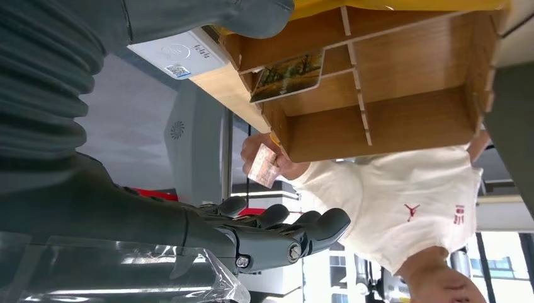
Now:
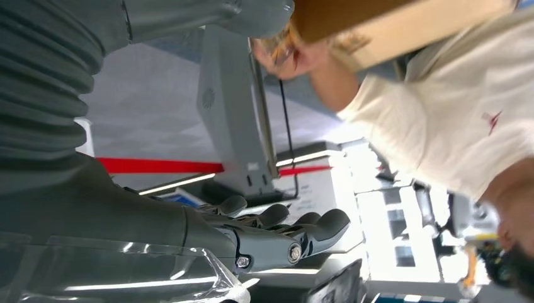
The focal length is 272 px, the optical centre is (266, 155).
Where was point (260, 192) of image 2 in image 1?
hidden
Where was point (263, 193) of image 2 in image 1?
hidden
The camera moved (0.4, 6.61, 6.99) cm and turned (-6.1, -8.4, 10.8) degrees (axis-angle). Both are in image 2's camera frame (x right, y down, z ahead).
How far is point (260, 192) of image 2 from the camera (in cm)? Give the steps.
In image 1: hidden, so can't triangulate
Estimated depth ≈ 112.9 cm
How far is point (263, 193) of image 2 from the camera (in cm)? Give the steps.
In image 1: hidden, so can't triangulate
Estimated depth ≈ 113.3 cm
